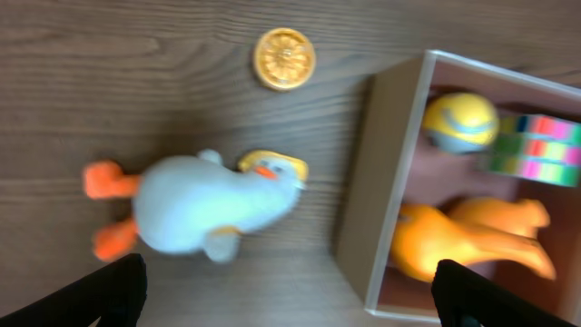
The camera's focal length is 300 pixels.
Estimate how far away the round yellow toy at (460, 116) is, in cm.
26.0
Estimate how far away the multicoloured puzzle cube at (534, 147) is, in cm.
26.7
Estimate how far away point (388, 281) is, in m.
0.275
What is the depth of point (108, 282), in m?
0.076
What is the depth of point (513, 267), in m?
0.306
